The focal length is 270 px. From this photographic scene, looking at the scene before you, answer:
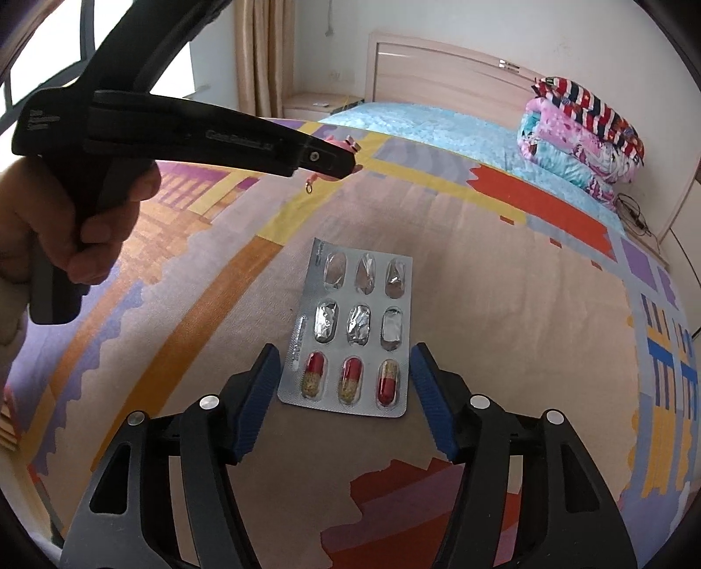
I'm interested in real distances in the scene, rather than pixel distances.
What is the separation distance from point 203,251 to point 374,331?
13.0cm

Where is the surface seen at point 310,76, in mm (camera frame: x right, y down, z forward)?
(-297, -1595, 1575)

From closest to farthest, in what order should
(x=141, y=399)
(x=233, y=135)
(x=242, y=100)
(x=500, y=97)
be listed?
1. (x=233, y=135)
2. (x=141, y=399)
3. (x=500, y=97)
4. (x=242, y=100)

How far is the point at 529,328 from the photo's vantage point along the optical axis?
135mm

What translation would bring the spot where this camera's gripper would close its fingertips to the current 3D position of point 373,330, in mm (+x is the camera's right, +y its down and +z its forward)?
(11, -14, 6)

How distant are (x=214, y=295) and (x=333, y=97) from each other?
193.3 centimetres

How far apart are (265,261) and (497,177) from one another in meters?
0.244

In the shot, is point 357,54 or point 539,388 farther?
point 357,54

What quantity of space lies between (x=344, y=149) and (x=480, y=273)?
0.377 feet

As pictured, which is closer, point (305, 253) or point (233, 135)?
point (233, 135)

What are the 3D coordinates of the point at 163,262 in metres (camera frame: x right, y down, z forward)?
(-0.137, -0.017, 0.164)

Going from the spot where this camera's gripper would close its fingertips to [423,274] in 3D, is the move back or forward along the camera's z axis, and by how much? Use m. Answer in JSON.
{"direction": "forward", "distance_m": 0.029}

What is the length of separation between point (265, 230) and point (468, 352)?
152mm

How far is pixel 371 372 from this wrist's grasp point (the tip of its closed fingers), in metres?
0.012

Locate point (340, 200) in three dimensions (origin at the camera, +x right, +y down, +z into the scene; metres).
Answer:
(-0.007, -0.067, 0.202)

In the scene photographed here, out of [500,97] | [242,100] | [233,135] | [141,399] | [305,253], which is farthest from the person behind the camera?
[242,100]

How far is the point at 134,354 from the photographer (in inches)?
4.77

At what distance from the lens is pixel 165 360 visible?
0.121 meters

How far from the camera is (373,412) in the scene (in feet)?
0.364

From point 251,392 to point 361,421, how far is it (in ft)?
0.175

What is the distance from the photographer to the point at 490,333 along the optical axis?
13.4cm

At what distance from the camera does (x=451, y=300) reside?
148 millimetres

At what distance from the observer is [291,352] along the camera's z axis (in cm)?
12.8

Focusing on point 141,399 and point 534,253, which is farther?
point 534,253

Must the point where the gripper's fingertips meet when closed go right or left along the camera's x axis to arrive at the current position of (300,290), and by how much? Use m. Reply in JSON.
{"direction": "left", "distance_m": 0.029}

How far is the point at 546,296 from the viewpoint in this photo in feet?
0.489

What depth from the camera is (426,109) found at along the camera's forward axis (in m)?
1.331
